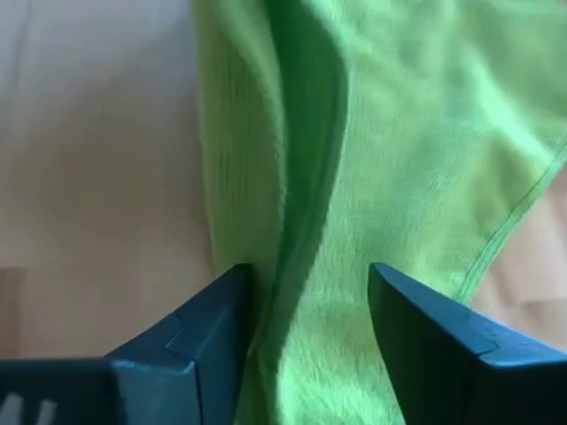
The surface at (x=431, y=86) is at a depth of nineteen centimetres.
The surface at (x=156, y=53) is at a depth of sixteen centimetres.
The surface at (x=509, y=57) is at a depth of twenty-one centimetres.
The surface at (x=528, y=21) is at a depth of twenty-three centimetres.
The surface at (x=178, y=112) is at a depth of fifteen centimetres.
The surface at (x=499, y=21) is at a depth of twenty-two centimetres.
